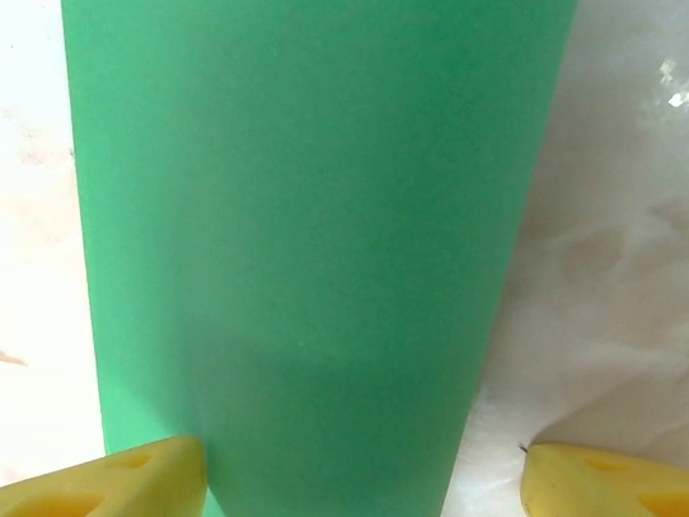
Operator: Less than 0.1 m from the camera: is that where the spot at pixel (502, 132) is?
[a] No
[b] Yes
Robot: b
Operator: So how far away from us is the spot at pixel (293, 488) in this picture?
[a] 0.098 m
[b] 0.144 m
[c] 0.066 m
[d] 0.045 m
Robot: a
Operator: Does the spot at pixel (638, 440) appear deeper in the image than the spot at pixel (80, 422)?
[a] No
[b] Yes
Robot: a
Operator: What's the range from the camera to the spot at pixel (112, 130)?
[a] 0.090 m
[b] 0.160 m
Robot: a
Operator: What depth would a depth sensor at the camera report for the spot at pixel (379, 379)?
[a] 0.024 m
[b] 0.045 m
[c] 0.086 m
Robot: c
